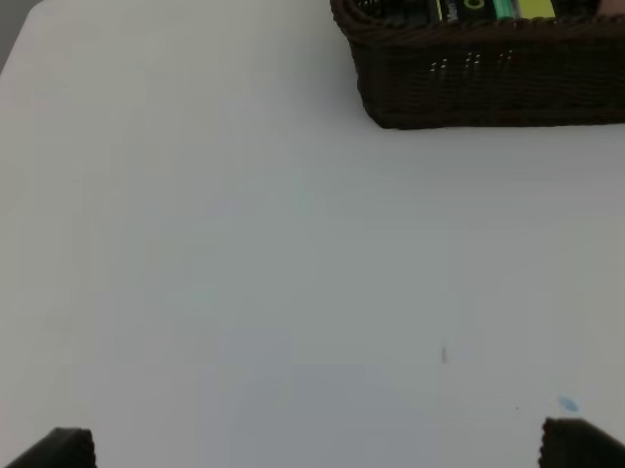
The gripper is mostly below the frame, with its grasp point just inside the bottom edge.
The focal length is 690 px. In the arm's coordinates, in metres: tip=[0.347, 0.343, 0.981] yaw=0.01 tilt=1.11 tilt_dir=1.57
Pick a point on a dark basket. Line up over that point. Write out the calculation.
Dark basket: pixel (499, 78)
Spot straight below the gripper: below the image
Error right in the image ≈ 0.140 m
Error up in the image ≈ 0.351 m
Image right, in the arm's axes = (cos(yaw), sin(yaw)) = (cos(0.01), sin(0.01)) = (1.000, 0.010)
Image up, in the arm's axes = (-sin(yaw), cos(yaw)) = (-0.010, 1.000)
Move = error right × image right + error up × image up = 0.140 × (1.000, 0.010) + 0.351 × (-0.010, 1.000) = (0.136, 0.352) m
Target = tip + move = (0.347, 0.343) + (0.136, 0.352) = (0.483, 0.695) m
Distance to move = √(0.136² + 0.352²) = 0.377 m
Lined up already (within 0.02 m)? 0.377 ≥ 0.02, so no
